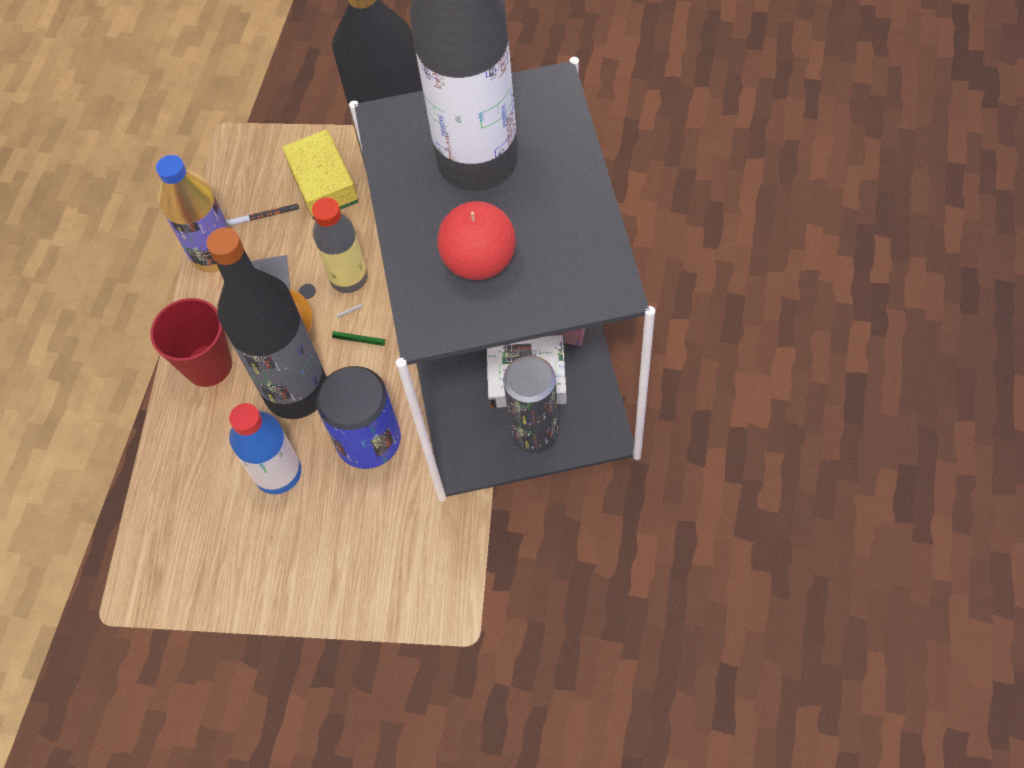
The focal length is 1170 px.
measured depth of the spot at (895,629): 1.2m
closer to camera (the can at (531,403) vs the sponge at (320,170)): the can
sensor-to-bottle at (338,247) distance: 1.3m
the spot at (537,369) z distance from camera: 1.2m
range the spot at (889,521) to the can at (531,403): 0.4m
